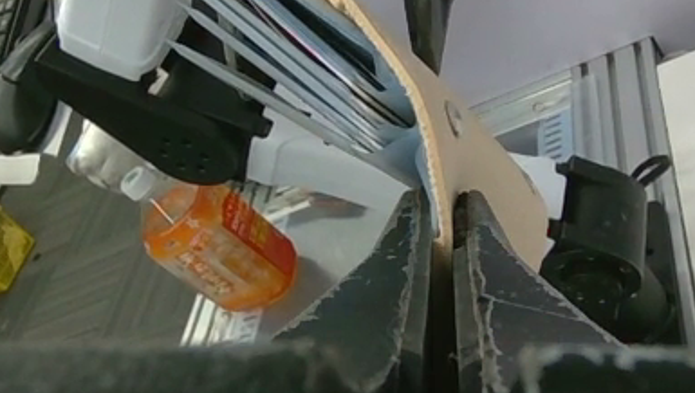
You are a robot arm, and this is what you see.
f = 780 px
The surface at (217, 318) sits 928 millimetres from the camera.
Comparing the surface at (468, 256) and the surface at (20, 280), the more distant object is the surface at (20, 280).
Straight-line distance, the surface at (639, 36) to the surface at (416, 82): 687 millimetres.
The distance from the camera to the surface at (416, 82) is 141 millimetres.
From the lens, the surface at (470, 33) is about 789 millimetres away.
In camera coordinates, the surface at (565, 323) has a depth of 83 millimetres.
